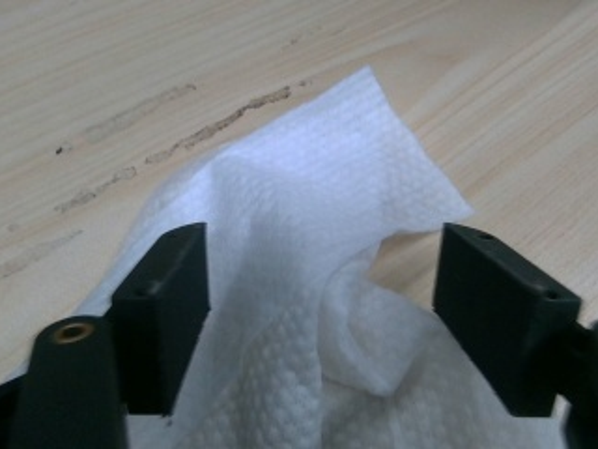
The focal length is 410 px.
### At what distance from the camera does the surface at (x=90, y=365) appear?
A: 1.0 in B: 4.7 in C: 2.2 in
C

### From the camera, how far is the surface at (x=531, y=223)?
A: 5.3 in B: 2.7 in
A

### If I'm looking through this camera, how far away is the surface at (x=593, y=221)?
A: 10.0 in B: 5.3 in
B

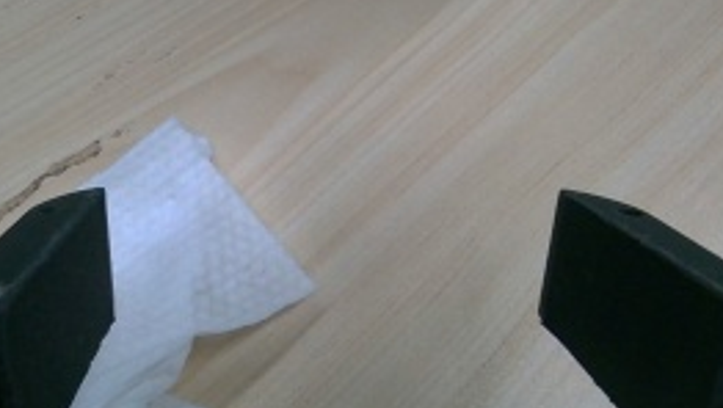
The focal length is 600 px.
### At what distance from the camera does the surface at (x=271, y=288) appear?
A: 3.5 in B: 2.1 in C: 5.9 in D: 9.7 in
C

### From the camera, how far is the surface at (x=685, y=312)?
A: 8.9 in B: 3.1 in C: 5.2 in
B

### If I'm looking through this camera, how far away is the surface at (x=713, y=307)?
A: 5.3 in B: 2.9 in
B

